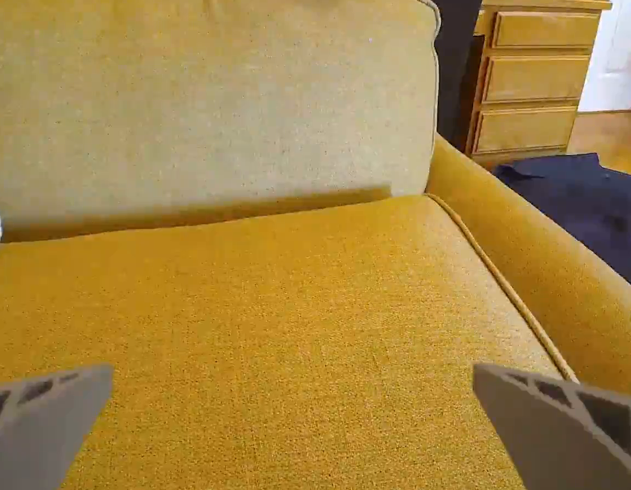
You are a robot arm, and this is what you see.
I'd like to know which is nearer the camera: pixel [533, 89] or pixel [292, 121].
Pixel [292, 121]
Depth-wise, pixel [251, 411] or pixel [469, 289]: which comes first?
Pixel [251, 411]
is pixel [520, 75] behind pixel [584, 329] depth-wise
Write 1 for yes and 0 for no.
1
